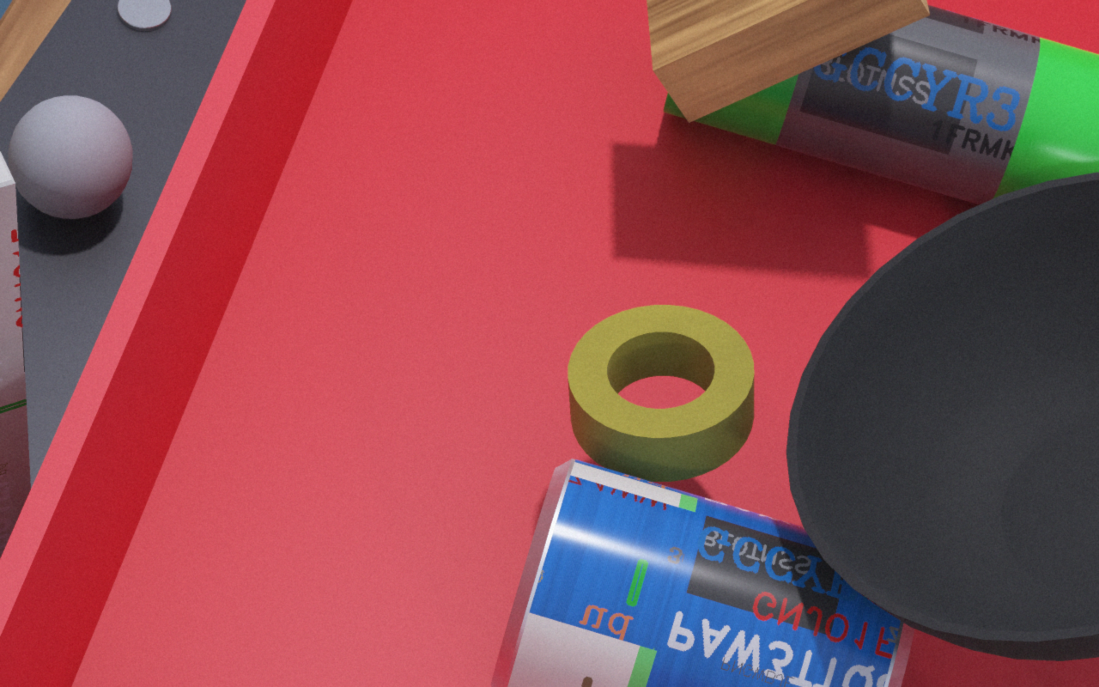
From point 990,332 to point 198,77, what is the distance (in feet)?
0.955

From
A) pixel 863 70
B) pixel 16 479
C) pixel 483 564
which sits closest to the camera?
pixel 16 479

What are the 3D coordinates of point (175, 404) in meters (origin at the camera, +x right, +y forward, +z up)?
(-0.114, 0.816, -0.019)

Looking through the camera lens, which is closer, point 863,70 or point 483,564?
point 483,564

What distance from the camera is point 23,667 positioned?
27.54 inches

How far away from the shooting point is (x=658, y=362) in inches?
31.96

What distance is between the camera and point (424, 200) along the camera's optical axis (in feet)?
2.936

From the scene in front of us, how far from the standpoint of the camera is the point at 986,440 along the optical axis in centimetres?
79.4

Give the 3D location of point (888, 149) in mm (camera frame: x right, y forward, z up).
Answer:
(113, 891, 65)

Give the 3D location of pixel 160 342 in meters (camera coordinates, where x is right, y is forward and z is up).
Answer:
(-0.111, 0.759, 0.000)

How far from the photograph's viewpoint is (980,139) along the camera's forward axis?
88.2cm

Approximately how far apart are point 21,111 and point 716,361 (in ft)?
0.864

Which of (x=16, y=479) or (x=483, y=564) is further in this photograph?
(x=483, y=564)

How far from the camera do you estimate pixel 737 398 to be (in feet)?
2.563

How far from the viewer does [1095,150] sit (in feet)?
2.887

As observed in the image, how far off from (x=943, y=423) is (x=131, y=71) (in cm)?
30.8

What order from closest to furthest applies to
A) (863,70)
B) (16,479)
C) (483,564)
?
(16,479)
(483,564)
(863,70)

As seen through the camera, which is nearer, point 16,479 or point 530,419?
point 16,479

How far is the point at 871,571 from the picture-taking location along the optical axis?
74.3 centimetres

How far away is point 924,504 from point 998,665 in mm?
76

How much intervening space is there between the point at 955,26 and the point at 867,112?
0.139 feet

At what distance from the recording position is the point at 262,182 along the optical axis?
85.7cm

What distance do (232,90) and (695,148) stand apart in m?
0.215
